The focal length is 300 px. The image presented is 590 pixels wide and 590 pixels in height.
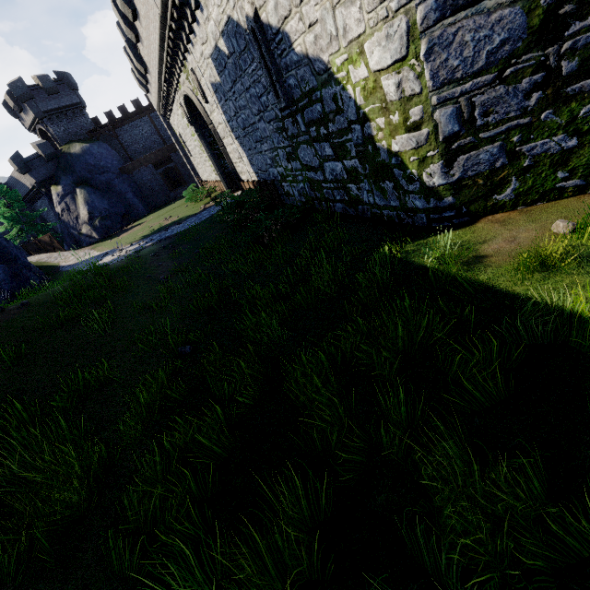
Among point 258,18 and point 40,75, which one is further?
point 40,75

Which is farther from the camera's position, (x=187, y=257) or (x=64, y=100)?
(x=64, y=100)

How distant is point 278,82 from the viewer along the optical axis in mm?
8242

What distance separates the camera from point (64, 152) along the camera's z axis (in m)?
35.2

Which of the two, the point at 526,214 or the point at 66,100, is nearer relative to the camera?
the point at 526,214

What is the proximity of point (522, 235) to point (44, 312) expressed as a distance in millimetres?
11226

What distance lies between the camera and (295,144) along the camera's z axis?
9594 millimetres

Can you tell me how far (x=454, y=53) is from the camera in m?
4.61

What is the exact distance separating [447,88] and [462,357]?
4394mm

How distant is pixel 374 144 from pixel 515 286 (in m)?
4.16

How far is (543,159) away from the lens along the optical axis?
16.6 feet

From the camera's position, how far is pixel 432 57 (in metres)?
4.71

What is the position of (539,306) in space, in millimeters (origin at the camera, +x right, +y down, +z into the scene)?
(2795, 132, 3369)

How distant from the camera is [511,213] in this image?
5625 millimetres

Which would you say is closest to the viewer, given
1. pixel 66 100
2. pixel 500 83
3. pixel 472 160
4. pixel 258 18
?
pixel 500 83

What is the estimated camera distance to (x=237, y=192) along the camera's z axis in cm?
2234

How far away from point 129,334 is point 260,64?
8466mm

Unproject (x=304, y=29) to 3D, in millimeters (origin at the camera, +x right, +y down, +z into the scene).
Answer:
(210, -5742, 6391)

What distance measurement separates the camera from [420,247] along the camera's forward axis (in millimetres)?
5934

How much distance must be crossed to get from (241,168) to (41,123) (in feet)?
115

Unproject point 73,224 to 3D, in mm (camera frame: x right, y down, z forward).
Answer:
(-26375, -8390, 35094)

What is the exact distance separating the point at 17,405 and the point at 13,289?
2285 centimetres

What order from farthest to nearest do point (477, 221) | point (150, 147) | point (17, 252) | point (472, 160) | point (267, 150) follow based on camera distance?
1. point (150, 147)
2. point (17, 252)
3. point (267, 150)
4. point (477, 221)
5. point (472, 160)
